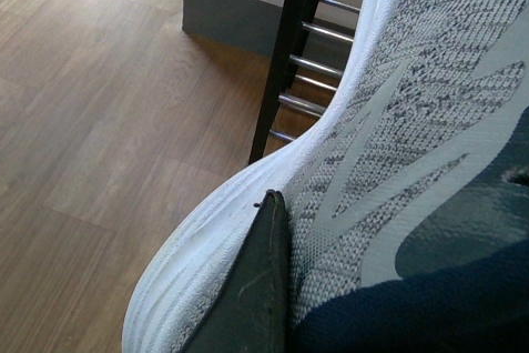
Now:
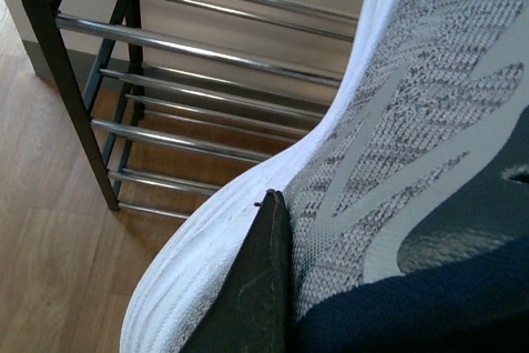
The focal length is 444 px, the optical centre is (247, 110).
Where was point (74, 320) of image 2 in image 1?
hidden
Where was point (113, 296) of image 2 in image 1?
hidden
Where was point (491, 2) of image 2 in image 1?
moved
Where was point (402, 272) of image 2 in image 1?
on the gripper
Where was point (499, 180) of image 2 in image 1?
on the gripper
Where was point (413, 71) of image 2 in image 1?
on the gripper
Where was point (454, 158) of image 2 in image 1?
on the gripper
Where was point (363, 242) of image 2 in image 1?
on the gripper
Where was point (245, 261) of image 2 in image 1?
on the gripper
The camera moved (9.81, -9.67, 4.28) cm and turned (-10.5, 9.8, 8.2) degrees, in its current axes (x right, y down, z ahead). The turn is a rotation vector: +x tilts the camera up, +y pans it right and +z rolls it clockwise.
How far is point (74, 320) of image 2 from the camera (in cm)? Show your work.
In image 1: hidden, so can't triangulate
Estimated depth ≈ 62.3 cm
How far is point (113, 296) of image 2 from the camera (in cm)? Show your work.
In image 1: hidden, so can't triangulate
Estimated depth ≈ 64.3 cm
